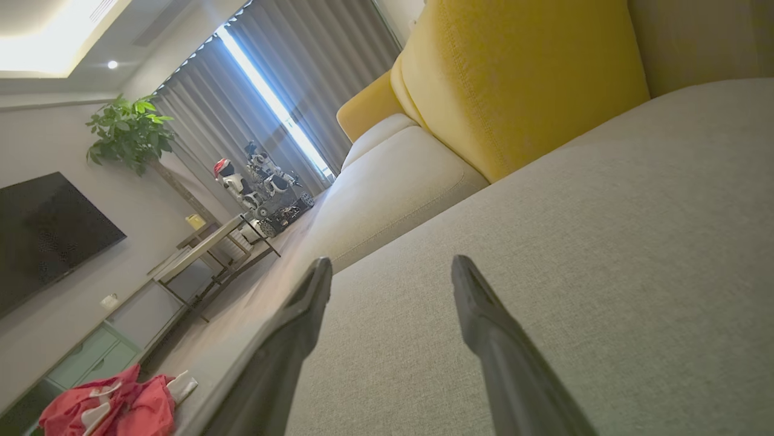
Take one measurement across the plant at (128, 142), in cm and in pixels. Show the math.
Real size ≈ 62.8 cm
Endpoints: (127, 166), (131, 103)
Apparent size = √((131 - 127)² + (166 - 103)²) = 63 px
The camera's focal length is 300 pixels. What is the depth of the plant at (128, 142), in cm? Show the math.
Distance = focal length × real size / apparent size = 300 × 62.8 / 63 = 299.0 cm
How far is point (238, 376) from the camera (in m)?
0.063
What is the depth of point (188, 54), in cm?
326.0
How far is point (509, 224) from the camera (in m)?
0.329
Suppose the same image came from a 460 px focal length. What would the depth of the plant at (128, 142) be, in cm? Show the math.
Distance = focal length × real size / apparent size = 460 × 62.8 / 63 = 458.5 cm
